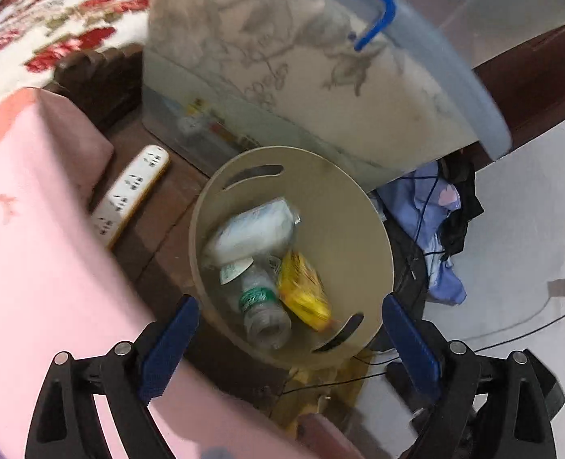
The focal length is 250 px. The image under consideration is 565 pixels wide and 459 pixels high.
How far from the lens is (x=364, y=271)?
0.282m

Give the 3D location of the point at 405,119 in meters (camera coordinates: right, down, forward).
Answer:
(0.113, -0.102, 0.193)

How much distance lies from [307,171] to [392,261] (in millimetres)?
141

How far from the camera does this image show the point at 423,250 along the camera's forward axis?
595 millimetres

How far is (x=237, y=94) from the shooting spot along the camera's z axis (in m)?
0.245

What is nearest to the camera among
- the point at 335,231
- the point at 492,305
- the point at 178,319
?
the point at 178,319

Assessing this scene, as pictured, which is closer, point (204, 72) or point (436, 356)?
point (436, 356)

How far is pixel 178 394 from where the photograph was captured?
0.376 ft

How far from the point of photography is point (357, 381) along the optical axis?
743 mm

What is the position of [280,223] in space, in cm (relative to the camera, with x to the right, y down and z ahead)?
(-0.2, -0.6, 26.9)

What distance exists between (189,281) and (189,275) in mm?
10

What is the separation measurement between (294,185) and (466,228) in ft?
2.173

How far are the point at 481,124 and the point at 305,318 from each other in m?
0.249

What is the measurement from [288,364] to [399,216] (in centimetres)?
49.4

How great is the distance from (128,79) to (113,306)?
0.397 meters

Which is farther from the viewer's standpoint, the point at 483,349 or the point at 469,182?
the point at 469,182

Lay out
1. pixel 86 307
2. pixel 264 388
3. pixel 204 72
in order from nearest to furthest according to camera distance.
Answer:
1. pixel 86 307
2. pixel 204 72
3. pixel 264 388

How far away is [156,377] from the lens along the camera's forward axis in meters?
0.066

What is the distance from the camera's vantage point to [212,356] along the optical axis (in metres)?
0.332

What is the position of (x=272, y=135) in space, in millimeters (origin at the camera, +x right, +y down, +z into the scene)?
(-12, -108, 272)

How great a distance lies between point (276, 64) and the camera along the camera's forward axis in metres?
0.197

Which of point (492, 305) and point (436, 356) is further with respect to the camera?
point (492, 305)

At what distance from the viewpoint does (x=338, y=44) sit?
0.522 ft
